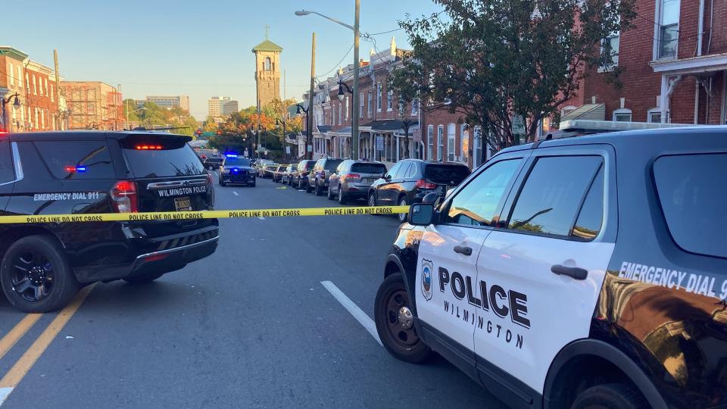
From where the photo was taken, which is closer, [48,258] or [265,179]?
[48,258]

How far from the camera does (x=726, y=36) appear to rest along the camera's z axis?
48.0ft

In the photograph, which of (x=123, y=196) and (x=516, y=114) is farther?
(x=516, y=114)

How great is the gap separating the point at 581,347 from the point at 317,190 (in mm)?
25717

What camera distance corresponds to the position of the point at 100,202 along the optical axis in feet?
22.2

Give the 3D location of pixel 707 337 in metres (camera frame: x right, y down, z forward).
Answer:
(1.30, 0.50, 2.41)

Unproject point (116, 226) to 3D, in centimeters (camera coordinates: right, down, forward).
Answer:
(-262, 24, 679)

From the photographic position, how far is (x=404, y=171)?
17.4 metres

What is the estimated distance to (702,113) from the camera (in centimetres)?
1527

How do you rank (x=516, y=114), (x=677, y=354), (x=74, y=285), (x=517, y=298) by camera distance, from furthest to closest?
(x=516, y=114)
(x=74, y=285)
(x=517, y=298)
(x=677, y=354)

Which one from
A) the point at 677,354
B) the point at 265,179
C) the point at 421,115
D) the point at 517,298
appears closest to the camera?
the point at 677,354

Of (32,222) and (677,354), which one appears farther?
(32,222)

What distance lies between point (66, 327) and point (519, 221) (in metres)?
4.90

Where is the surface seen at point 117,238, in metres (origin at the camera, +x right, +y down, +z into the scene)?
(-2.61, 0.37, 6.79)

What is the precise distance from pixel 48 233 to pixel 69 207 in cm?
43

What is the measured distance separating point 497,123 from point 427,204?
13.1m

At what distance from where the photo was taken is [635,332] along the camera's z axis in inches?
106

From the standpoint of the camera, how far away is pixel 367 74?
44219 mm

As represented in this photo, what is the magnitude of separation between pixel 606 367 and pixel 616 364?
305mm

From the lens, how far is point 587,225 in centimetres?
319

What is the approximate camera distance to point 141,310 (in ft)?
23.7

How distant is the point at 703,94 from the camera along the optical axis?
600 inches

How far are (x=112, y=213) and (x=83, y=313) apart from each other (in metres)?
1.20
